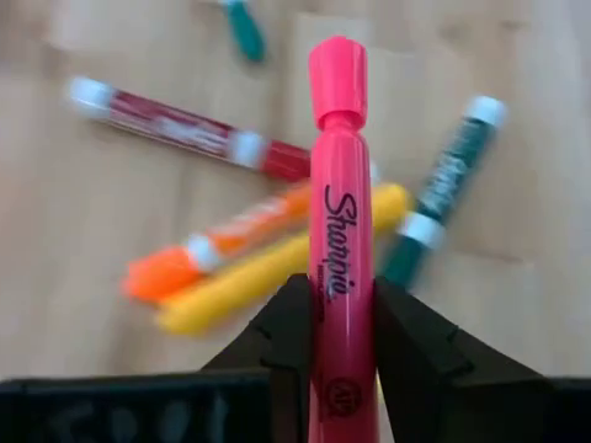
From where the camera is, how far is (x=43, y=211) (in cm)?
18.8

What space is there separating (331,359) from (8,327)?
15.3 centimetres

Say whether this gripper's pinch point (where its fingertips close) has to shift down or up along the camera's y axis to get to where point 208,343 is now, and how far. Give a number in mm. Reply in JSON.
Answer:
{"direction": "down", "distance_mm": 33}

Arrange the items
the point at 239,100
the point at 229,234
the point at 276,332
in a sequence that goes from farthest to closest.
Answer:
the point at 239,100
the point at 229,234
the point at 276,332

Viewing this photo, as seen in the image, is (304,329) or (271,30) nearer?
(304,329)

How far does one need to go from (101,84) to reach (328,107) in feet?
0.51

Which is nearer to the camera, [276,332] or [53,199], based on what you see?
[276,332]

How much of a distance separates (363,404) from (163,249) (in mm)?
128

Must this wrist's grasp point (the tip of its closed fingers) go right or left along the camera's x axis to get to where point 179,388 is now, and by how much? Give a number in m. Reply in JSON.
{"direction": "left", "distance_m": 0.024}

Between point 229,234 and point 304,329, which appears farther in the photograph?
point 229,234

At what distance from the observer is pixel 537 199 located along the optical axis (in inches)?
8.12

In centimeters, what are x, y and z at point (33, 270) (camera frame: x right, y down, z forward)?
(-11.6, 2.2, 17.9)

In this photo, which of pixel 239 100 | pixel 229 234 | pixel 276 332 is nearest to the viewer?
pixel 276 332

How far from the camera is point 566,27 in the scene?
248 millimetres

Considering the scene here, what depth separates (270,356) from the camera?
63 millimetres

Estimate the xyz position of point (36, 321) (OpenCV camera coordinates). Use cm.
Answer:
(-11.0, 4.3, 17.2)

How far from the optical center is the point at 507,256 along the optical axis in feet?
0.64

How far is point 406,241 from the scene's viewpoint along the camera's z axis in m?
0.18

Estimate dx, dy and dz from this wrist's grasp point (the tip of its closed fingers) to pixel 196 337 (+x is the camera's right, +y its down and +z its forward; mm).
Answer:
(-57, 30, 65)

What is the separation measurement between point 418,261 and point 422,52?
0.13 metres

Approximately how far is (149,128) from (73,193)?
0.05m

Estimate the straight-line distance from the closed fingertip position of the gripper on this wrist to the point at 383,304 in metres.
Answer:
0.02

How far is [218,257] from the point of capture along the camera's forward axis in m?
0.17

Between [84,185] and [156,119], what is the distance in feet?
0.15

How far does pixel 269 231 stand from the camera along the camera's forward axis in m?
0.17

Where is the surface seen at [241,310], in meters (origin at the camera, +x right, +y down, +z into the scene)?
(-0.024, 0.040, 0.178)

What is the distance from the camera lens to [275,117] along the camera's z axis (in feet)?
0.70
